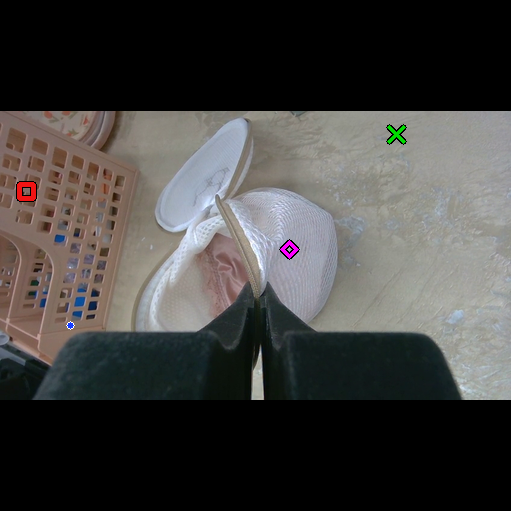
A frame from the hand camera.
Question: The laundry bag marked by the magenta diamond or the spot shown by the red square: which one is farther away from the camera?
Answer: the spot shown by the red square

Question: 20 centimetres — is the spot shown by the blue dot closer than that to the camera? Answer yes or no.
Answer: no

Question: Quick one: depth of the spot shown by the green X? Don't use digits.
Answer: twenty-six centimetres

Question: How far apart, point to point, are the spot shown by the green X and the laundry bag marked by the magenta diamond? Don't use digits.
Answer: nineteen centimetres

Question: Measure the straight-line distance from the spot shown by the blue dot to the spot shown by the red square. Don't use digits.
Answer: eighteen centimetres

